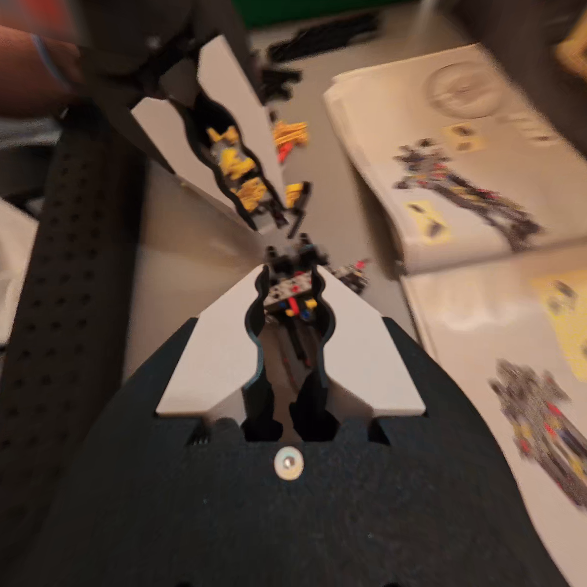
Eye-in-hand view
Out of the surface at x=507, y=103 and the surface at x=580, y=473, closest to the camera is the surface at x=580, y=473.
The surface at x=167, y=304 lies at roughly 23.0 cm from the camera.
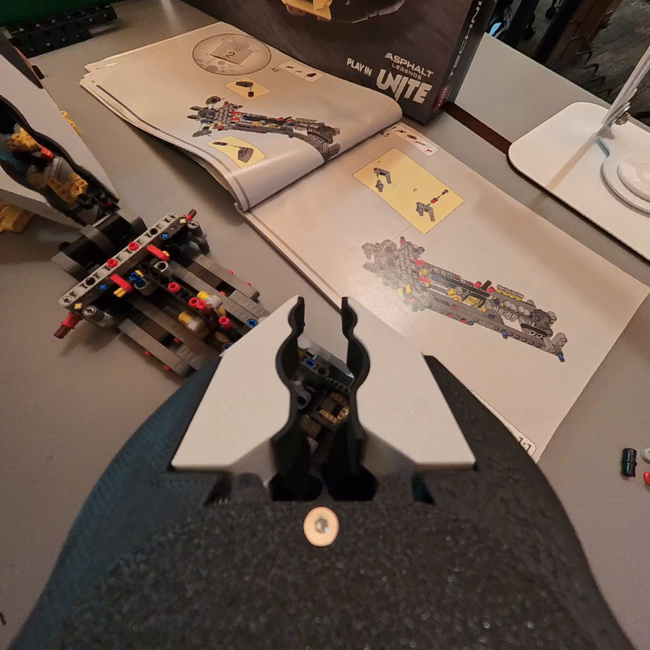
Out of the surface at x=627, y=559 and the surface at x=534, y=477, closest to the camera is the surface at x=534, y=477.
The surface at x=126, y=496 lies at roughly 5.8 cm from the camera.
